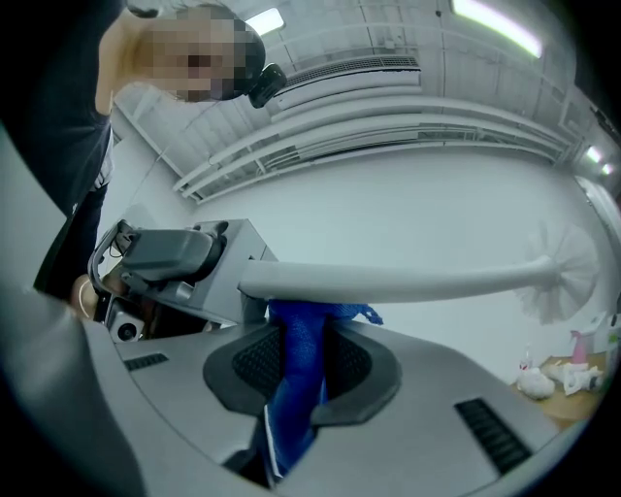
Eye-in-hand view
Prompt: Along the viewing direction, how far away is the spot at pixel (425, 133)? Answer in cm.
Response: 107.5

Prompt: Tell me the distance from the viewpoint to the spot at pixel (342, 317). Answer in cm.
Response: 9.5

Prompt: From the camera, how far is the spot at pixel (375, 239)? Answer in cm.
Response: 85.3

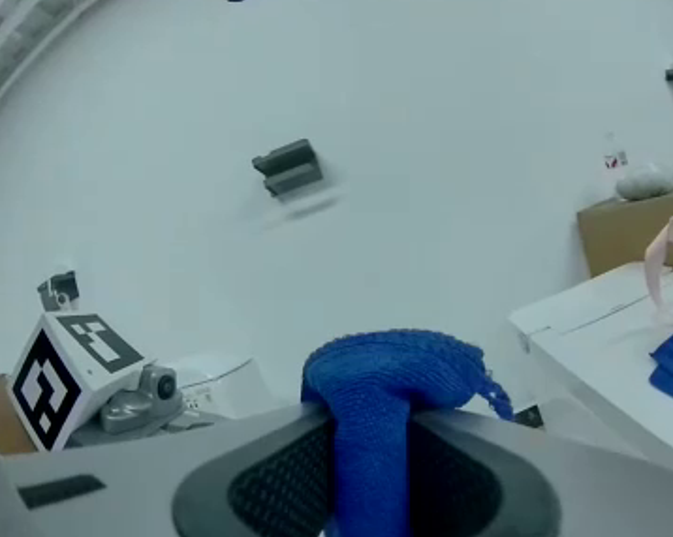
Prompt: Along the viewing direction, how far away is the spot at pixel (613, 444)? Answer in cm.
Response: 23.0

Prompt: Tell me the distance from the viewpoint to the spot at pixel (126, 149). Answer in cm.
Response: 97.0

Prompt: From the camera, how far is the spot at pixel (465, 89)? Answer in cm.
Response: 75.3

